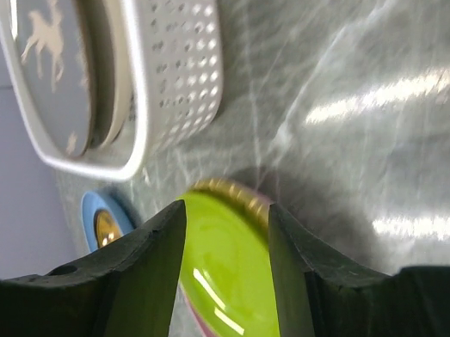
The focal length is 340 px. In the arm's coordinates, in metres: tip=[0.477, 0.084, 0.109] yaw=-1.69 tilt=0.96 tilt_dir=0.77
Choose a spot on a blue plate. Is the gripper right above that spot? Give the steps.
Blue plate: at (95, 201)
Spot straight below the gripper: (342, 164)
Error right in the image: about -0.394 m
Error up in the image: about -0.152 m
Image right, in the arm's axes = (cos(yaw), sin(yaw)) = (cos(-1.69), sin(-1.69)) = (-0.119, -0.993)
Image up, in the arm's axes = (-sin(yaw), cos(yaw)) = (0.993, -0.119)
Move = error right * image right + error up * image up = -0.394 * (-0.119, -0.993) + (-0.152) * (0.993, -0.119) = (-0.104, 0.409) m
Target = tip + move = (0.477, 0.084) + (-0.104, 0.409) = (0.373, 0.493) m
Distance to move = sqrt((-0.104)^2 + 0.409^2) = 0.422 m
Lined up (within 0.02 m)? 0.422 >= 0.02, so no
